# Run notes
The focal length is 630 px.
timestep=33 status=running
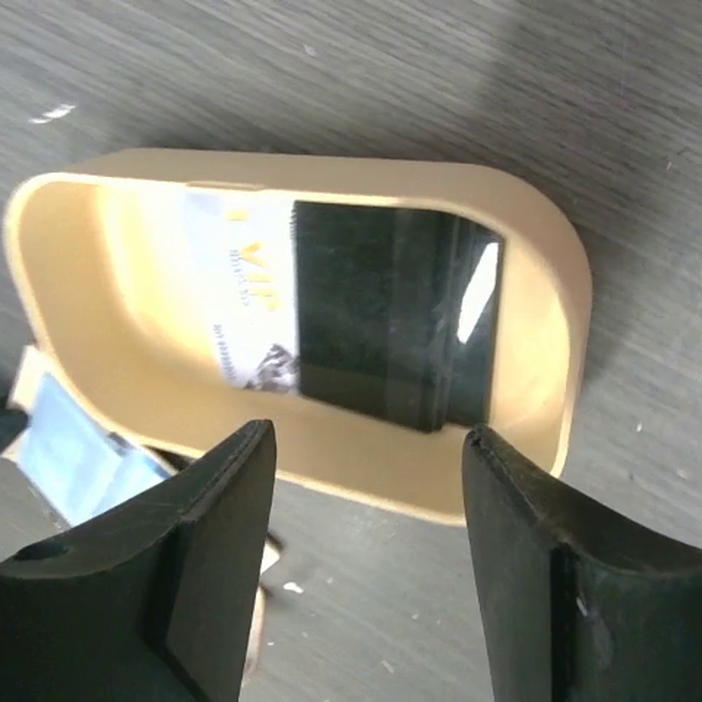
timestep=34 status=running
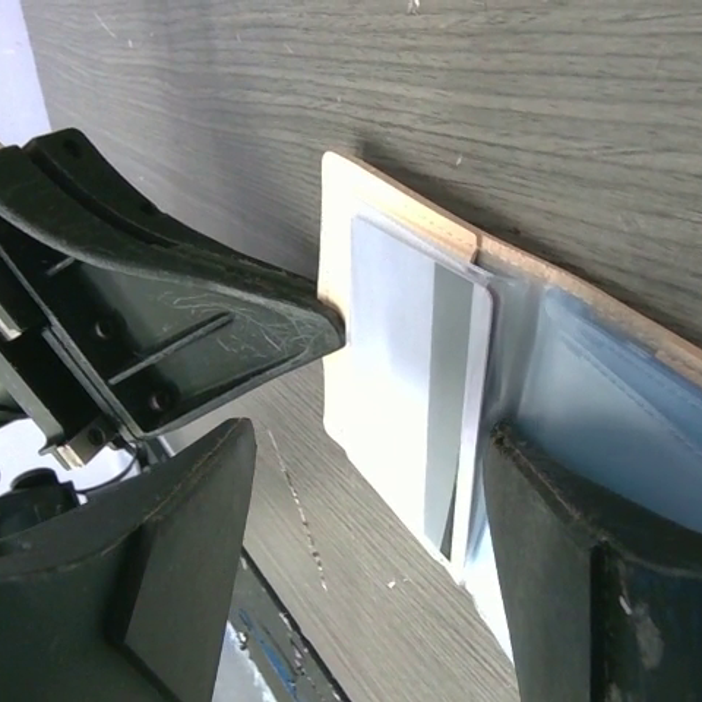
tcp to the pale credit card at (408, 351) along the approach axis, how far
Approx. 2.7cm
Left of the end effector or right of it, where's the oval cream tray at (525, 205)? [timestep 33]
Right
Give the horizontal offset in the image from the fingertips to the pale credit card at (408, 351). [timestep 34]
Right: 1.1cm
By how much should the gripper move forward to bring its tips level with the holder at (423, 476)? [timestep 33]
Approx. 2.2cm
